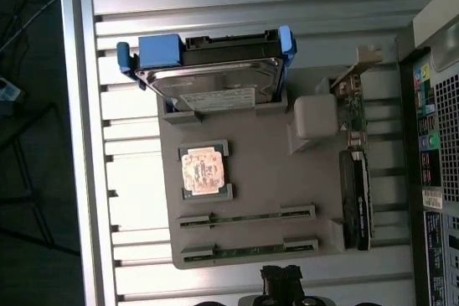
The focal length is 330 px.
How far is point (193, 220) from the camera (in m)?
0.342
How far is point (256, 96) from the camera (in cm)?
30.1
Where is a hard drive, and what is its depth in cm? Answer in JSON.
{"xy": [203, 75], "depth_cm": 22.5}
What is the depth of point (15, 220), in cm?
115.6
